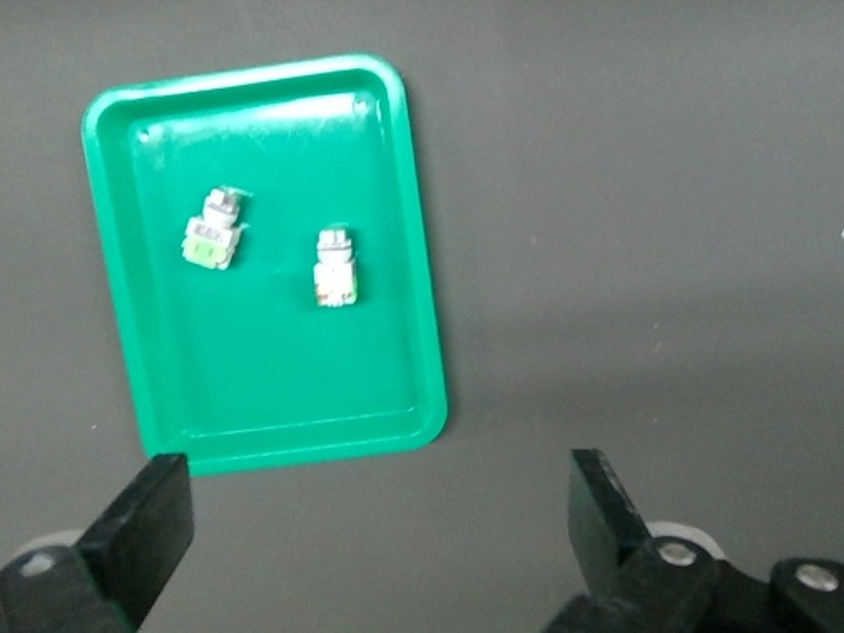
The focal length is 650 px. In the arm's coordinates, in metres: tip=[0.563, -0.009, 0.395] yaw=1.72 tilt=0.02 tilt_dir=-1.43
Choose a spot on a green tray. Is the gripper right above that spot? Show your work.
Green tray: at (248, 374)
Going straight down, the gripper lands at: (421, 284)
Error right in the picture ≈ -0.157 m
Error up in the picture ≈ -0.084 m
Picture right, in the arm's axes = (cos(yaw), sin(yaw)) = (cos(1.72), sin(1.72)) = (-0.149, 0.989)
Picture up, in the arm's axes = (-sin(yaw), cos(yaw)) = (-0.989, -0.149)
Move = error right · picture right + error up · picture up = -0.157 · (-0.149, 0.989) + (-0.084) · (-0.989, -0.149) = (0.106, -0.143) m
New position = tip + move = (0.563, -0.009) + (0.106, -0.143) = (0.669, -0.152) m
Length of the move = √(0.106² + (-0.143)²) = 0.178 m
Lined up (within 0.02 m)? 0.178 ≥ 0.02, so no
